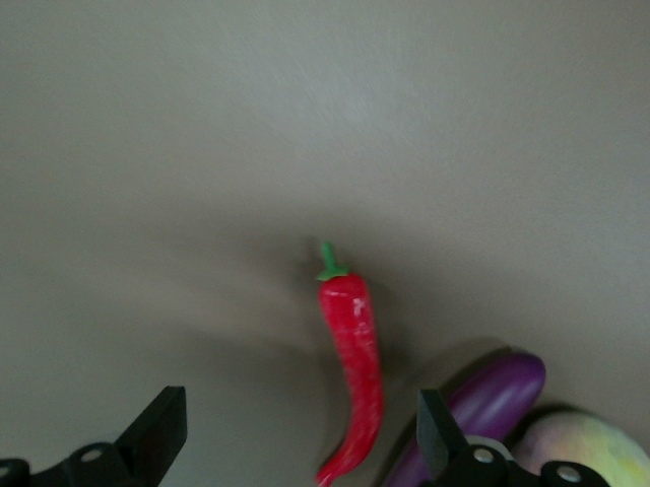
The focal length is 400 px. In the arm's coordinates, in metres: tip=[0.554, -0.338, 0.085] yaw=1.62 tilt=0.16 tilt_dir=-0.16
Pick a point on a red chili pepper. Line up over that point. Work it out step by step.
Red chili pepper: pixel (343, 296)
Going straight down, the gripper lands at: (317, 307)
Error right in the image ≈ 0.018 m
Error up in the image ≈ 0.015 m
Image right, in the arm's axes = (cos(yaw), sin(yaw)) = (cos(1.62), sin(1.62)) = (-0.049, 0.999)
Image up, in the arm's axes = (-sin(yaw), cos(yaw)) = (-0.999, -0.049)
Move = error right × image right + error up × image up = 0.018 × (-0.049, 0.999) + 0.015 × (-0.999, -0.049) = (-0.016, 0.017) m
Target = tip + move = (0.554, -0.338) + (-0.016, 0.017) = (0.538, -0.321) m
Length of the move = √((-0.016)² + 0.017²) = 0.023 m
Lined up before moving (within 0.02 m)? 0.023 ≥ 0.02, so no
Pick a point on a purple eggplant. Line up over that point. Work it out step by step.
Purple eggplant: pixel (498, 396)
Going straight down, the gripper lands at: (317, 307)
Error right in the image ≈ 0.109 m
Error up in the image ≈ -0.042 m
Image right, in the arm's axes = (cos(yaw), sin(yaw)) = (cos(1.62), sin(1.62)) = (-0.049, 0.999)
Image up, in the arm's axes = (-sin(yaw), cos(yaw)) = (-0.999, -0.049)
Move = error right × image right + error up × image up = 0.109 × (-0.049, 0.999) + (-0.042) × (-0.999, -0.049) = (0.037, 0.111) m
Target = tip + move = (0.554, -0.338) + (0.037, 0.111) = (0.591, -0.227) m
Length of the move = √(0.037² + 0.111²) = 0.117 m
Lined up before moving (within 0.02 m)? 0.117 ≥ 0.02, so no
